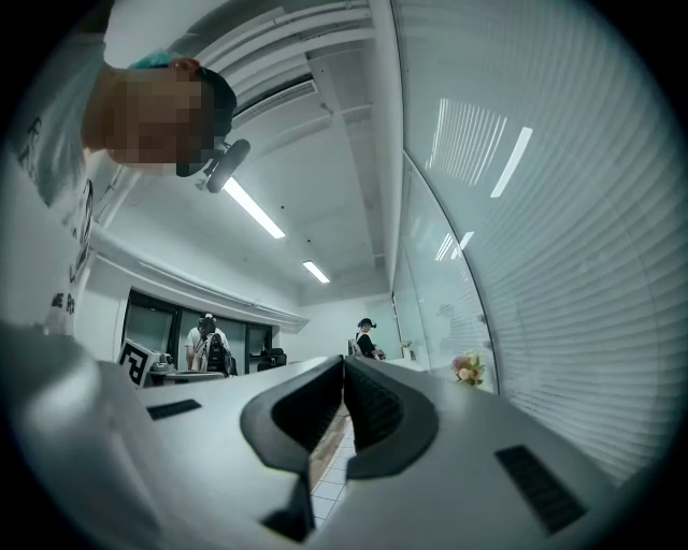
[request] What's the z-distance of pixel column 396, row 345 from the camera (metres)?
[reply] I'd say 4.324 m.
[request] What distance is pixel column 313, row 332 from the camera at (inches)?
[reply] Looks like 197.5 in.
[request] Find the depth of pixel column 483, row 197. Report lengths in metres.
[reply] Approximately 0.427 m.
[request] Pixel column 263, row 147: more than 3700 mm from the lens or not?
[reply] no
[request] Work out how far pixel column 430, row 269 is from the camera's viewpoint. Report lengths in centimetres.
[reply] The depth is 112.7 cm.
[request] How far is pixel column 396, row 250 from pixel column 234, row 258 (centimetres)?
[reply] Roughly 325.1 cm in a straight line.
